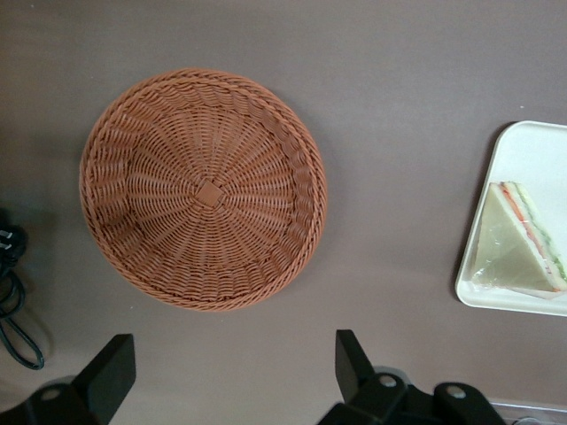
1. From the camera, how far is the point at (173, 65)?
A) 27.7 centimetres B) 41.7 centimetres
B
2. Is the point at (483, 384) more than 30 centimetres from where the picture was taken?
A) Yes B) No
A
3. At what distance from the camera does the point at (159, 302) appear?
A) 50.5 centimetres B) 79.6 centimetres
A
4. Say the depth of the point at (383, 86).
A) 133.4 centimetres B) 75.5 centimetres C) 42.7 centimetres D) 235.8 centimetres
C
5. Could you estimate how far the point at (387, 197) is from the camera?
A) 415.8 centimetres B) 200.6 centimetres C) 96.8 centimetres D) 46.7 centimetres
D
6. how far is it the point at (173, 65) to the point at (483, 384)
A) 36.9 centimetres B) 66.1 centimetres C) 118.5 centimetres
B
